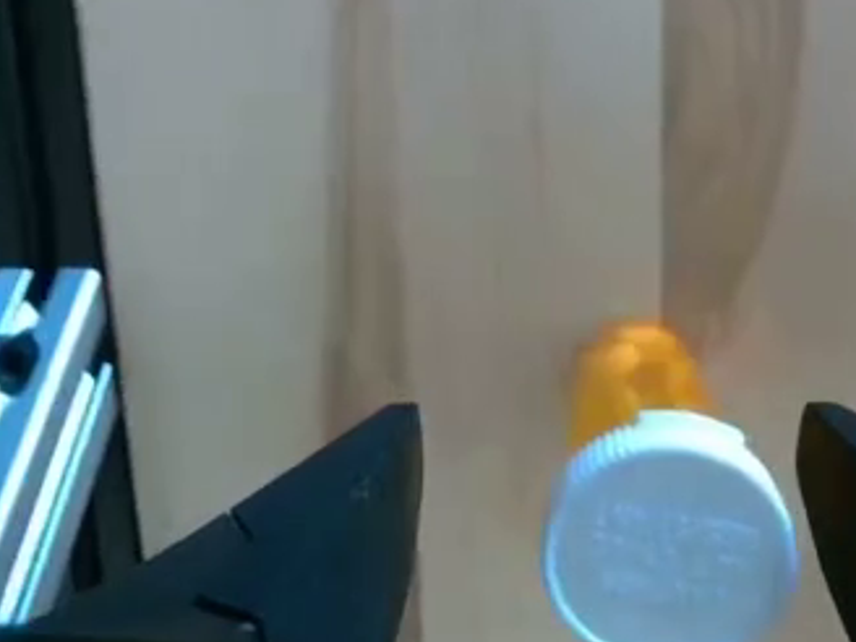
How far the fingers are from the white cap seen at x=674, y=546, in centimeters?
2.7 cm.
